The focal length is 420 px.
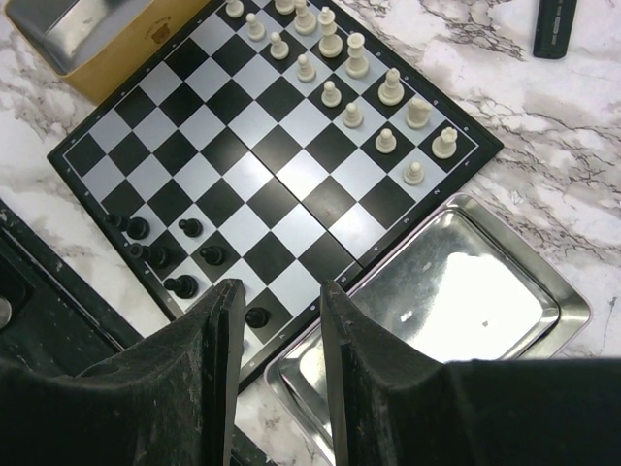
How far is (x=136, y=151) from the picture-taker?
0.366 m

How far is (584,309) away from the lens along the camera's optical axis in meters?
0.299

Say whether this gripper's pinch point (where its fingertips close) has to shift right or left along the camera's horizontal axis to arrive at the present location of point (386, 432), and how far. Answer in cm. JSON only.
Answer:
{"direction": "right", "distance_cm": 2.0}

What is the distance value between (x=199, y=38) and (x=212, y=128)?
0.299ft

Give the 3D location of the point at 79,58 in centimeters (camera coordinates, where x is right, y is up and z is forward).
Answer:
(-22.6, 17.0, 40.0)

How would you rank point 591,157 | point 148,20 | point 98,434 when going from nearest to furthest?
point 98,434 < point 591,157 < point 148,20

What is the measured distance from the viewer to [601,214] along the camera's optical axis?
318 mm

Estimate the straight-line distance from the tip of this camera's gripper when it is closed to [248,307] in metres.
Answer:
0.186

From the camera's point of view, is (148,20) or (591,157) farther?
(148,20)

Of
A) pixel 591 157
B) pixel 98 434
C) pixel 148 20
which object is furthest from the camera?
pixel 148 20

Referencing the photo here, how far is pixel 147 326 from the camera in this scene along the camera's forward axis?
0.352 meters

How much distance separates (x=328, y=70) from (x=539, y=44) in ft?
0.556

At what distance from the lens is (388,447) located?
0.179ft

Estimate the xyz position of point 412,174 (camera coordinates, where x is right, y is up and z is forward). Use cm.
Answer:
(7.5, 4.3, 31.5)

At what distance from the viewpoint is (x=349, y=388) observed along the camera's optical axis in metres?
0.068

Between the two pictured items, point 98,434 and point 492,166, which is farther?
point 492,166

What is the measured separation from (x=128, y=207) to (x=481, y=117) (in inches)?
11.95

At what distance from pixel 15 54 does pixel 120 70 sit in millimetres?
154

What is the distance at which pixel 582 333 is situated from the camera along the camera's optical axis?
305 mm

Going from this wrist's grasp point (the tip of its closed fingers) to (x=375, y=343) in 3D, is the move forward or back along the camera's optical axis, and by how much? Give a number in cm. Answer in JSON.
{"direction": "back", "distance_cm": 6.1}

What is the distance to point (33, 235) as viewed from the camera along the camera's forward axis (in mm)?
388

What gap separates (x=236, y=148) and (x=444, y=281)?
19.8 cm

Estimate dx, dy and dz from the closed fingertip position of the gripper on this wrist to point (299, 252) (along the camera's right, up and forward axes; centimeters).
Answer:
(0.2, 0.4, 17.9)

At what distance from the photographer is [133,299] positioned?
1.176ft

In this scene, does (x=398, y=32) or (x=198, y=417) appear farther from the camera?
(x=398, y=32)

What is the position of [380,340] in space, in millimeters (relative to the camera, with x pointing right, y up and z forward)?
(15, -23, 91)

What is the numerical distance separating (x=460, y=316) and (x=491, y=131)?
149mm
